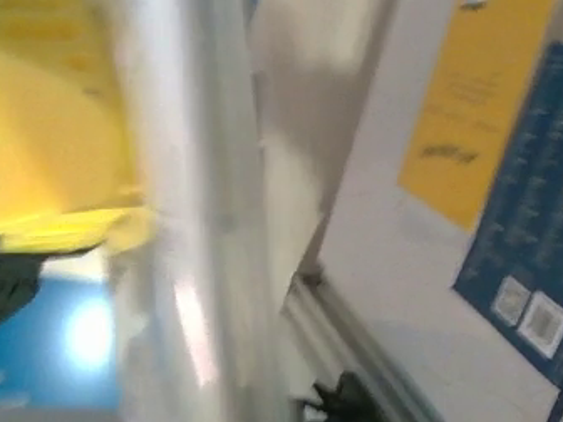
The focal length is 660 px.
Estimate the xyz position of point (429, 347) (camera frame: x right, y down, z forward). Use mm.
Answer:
(115, 106, 497)

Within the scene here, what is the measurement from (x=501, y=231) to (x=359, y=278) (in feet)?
0.764

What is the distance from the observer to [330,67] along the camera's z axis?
759mm

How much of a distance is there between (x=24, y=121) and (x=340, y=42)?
2.250 feet

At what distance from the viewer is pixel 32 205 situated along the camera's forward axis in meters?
0.101

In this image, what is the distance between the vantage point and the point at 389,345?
56.0 centimetres

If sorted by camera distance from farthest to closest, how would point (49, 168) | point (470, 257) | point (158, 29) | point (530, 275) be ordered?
point (470, 257)
point (530, 275)
point (49, 168)
point (158, 29)

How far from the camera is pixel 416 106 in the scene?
60.3 centimetres

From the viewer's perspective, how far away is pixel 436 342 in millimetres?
490

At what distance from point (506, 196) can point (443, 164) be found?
3.53 inches

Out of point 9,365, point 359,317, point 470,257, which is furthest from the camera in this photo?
point 9,365

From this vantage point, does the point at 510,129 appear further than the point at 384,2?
No

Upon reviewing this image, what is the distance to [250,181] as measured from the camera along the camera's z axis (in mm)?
77

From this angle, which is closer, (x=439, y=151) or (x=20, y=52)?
(x=20, y=52)

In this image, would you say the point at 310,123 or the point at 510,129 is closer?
the point at 510,129

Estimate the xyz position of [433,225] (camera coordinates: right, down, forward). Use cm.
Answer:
(12.4, 1.2, 52.9)

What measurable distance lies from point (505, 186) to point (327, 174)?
0.376m

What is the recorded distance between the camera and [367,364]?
590 mm

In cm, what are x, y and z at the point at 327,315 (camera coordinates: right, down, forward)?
(5.0, 11.3, 70.1)

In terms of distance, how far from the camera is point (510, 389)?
1.306ft

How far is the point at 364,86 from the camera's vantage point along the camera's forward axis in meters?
0.754

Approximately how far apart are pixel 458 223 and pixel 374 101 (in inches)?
10.03

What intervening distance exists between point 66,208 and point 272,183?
0.684 meters
